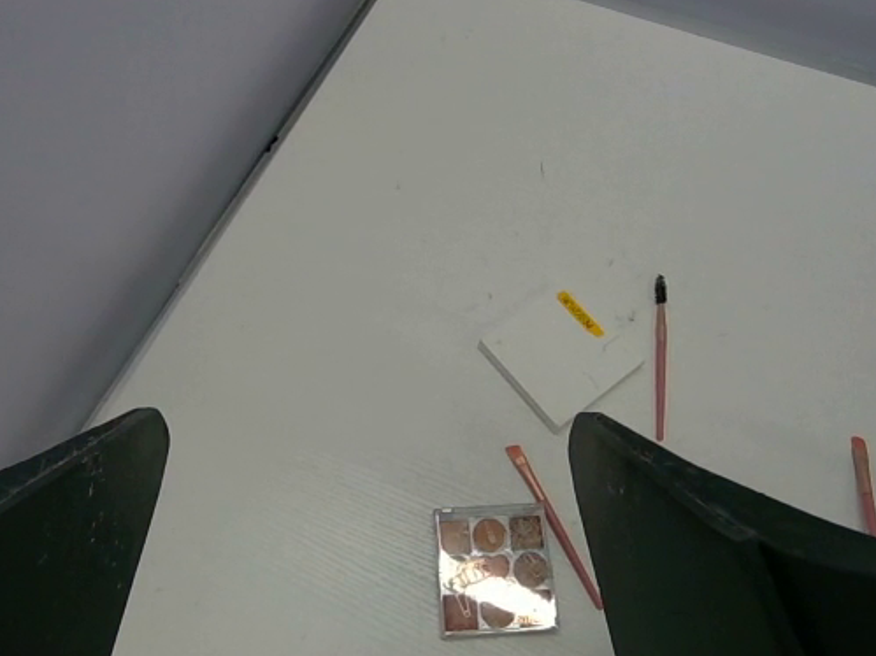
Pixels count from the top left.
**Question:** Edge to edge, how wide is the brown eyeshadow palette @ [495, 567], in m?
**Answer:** Best guess: 0.063 m.

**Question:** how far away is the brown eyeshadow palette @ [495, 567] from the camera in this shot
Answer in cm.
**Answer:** Roughly 38.5 cm from the viewpoint.

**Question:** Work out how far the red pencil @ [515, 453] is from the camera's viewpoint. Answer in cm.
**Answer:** About 41.8 cm.

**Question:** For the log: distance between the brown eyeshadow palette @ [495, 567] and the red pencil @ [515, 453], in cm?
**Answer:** Just about 7.0 cm.

